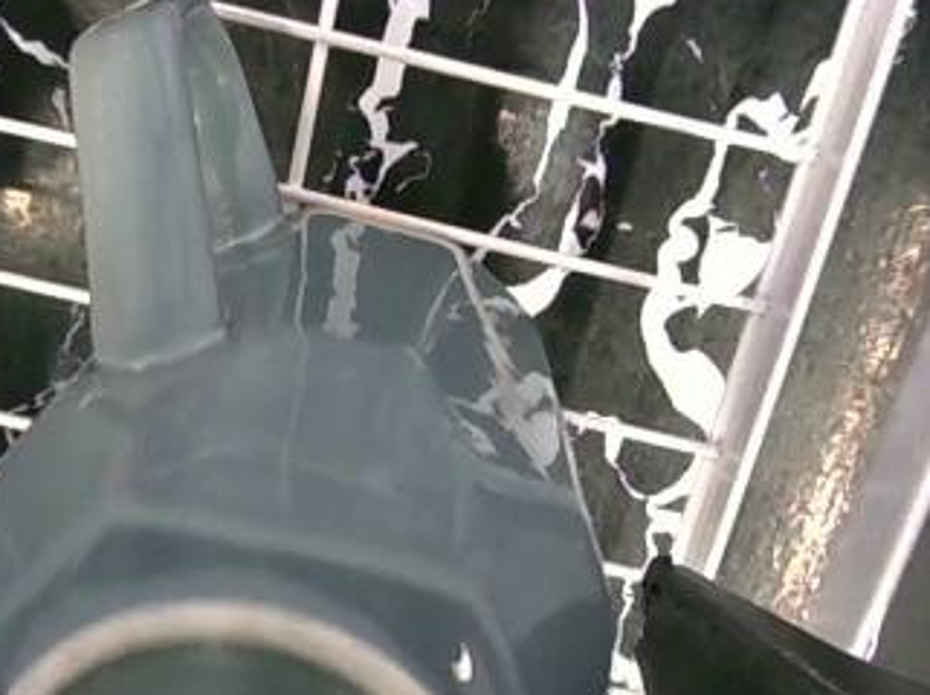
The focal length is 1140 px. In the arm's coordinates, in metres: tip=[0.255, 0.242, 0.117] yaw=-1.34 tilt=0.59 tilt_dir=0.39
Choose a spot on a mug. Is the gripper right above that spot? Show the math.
Mug: at (262, 687)
Where the gripper would land: (307, 594)
Gap right in the picture ~ 0.002 m
Gap up in the picture ~ 0.014 m, after correcting for the viewing angle (in raw pixels, the point is below the landing spot)
Picture right, in the arm's axes = (cos(yaw), sin(yaw)) = (cos(-1.34), sin(-1.34)) = (0.229, -0.973)
Picture up, in the arm's axes = (-sin(yaw), cos(yaw)) = (0.973, 0.229)
Move = gap right * picture right + gap up * picture up = 0.002 * (0.229, -0.973) + 0.014 * (0.973, 0.229) = (0.014, 0.001) m
New position = tip + move = (0.255, 0.242) + (0.014, 0.001) = (0.269, 0.243) m
Distance to move = sqrt(0.014**2 + 0.001**2) = 0.014 m
Lined up (within 0.02 m)? 0.014 < 0.02, so yes
